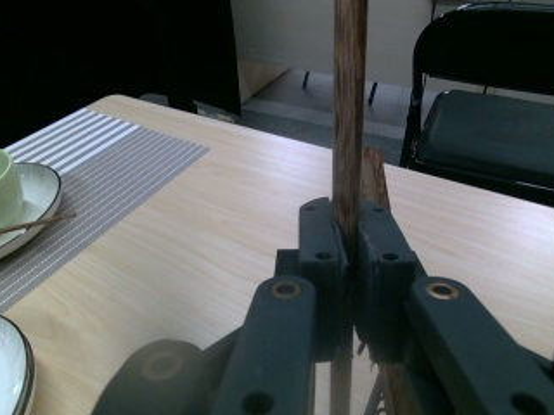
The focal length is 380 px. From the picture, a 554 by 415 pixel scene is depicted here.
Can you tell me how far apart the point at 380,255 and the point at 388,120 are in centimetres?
185.9

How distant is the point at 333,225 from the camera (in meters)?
0.09

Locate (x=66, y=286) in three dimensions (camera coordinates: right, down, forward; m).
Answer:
(-0.207, 0.078, 0.389)

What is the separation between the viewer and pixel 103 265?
40.4 centimetres

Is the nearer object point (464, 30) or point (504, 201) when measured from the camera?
point (504, 201)

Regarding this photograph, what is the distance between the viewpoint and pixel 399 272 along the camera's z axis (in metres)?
0.07

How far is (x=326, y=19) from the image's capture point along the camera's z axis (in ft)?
5.00

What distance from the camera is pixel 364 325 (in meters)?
0.08

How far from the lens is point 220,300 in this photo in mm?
354

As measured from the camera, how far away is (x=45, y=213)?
428mm

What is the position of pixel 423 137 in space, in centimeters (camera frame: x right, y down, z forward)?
(36.6, -17.5, 91.1)

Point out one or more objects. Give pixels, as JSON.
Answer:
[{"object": "chopstick", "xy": [348, 104]}]

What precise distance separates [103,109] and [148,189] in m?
0.28

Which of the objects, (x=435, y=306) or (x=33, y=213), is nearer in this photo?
(x=435, y=306)

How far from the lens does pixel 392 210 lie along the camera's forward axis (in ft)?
1.36

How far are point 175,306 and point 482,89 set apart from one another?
1.41 metres

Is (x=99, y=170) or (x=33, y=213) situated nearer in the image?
(x=33, y=213)

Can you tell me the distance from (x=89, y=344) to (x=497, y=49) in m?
0.75
